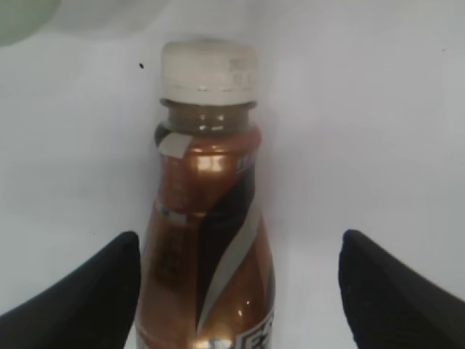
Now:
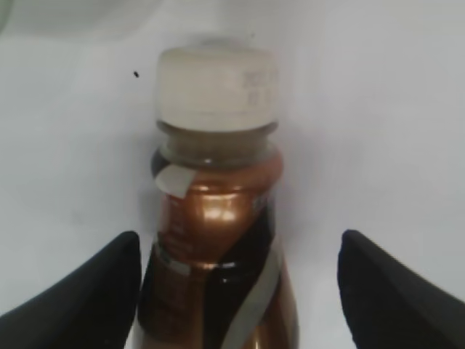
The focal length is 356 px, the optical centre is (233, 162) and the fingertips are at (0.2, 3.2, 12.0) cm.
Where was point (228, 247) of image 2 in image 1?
[217, 198]
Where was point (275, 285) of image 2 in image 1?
[254, 236]
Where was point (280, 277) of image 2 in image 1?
[259, 232]
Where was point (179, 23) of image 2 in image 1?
[178, 24]
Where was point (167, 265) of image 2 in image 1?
[167, 217]
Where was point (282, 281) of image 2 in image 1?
[260, 233]
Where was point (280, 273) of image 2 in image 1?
[259, 228]
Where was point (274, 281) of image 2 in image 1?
[253, 232]
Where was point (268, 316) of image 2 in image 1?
[248, 259]
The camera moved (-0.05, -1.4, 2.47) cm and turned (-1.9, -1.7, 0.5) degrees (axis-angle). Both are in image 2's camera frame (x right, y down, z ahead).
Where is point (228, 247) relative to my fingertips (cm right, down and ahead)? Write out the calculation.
Same point in image 1: (217, 198)
Lens distortion: small
With the camera's turn undone = (217, 198) rotated by (1.9, 1.7, -0.5) degrees = (228, 186)
Disparity in y = 186 - 247 = -61 px
Pixels from centre = 186 - 162 = 24 px
Depth = (focal length × move down - pixels from centre × move ahead) / disparity = (356 × (-1.4) - 24 × 2.47) / (-61) = (-498.4 - 59.28) / (-61) = -557.68 / (-61) = 9.1 cm
Right of the camera = (x - centre x) × depth / focal length = (228 - 233) × 9.1 / 356 = -0.1 cm
Down from the camera = (y - centre y) × depth / focal length = (247 - 162) × 9.1 / 356 = 2.2 cm
Offset = (right, down, depth) - fingertips = (-0.1, 2.2, 9.1) - (0.2, 3.2, 12.0) = (-0.3, -1.0, -2.9) cm
Between the fingers? no
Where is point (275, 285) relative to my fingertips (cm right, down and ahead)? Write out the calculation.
Same point in image 1: (254, 236)
Lens distortion: small
With the camera's turn undone = (254, 236) rotated by (1.9, 1.7, -0.5) degrees = (265, 224)
Disparity in y = 224 - 285 = -61 px
Pixels from centre = 224 - 162 = 62 px
Depth = (focal length × move down - pixels from centre × move ahead) / disparity = (356 × (-1.4) - 62 × 2.47) / (-61) = (-498.4 - 153.14) / (-61) = -651.54 / (-61) = 10.7 cm
Right of the camera = (x - centre x) × depth / focal length = (275 - 233) × 10.7 / 356 = 1.3 cm
Down from the camera = (y - centre y) × depth / focal length = (285 - 162) × 10.7 / 356 = 3.7 cm
Offset = (right, down, depth) - fingertips = (1.3, 3.7, 10.7) - (0.2, 3.2, 12.0) = (1.1, 0.5, -1.3) cm
Between the fingers? yes
